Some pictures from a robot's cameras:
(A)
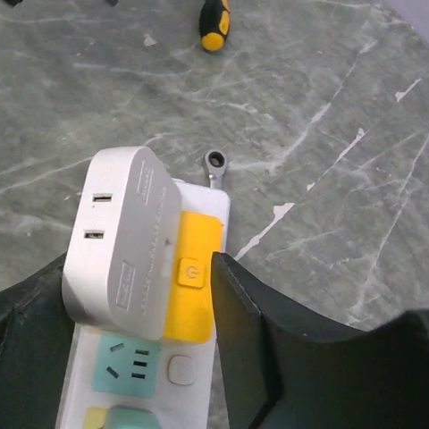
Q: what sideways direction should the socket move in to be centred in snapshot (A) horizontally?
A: right
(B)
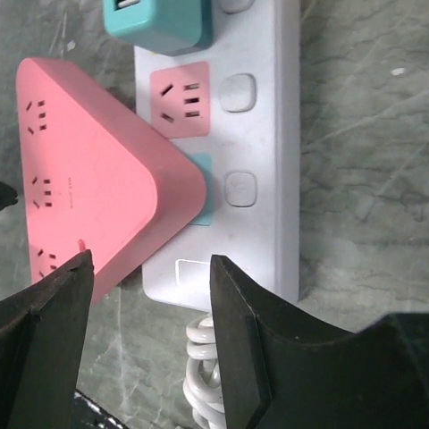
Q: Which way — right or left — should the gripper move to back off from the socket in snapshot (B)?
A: right
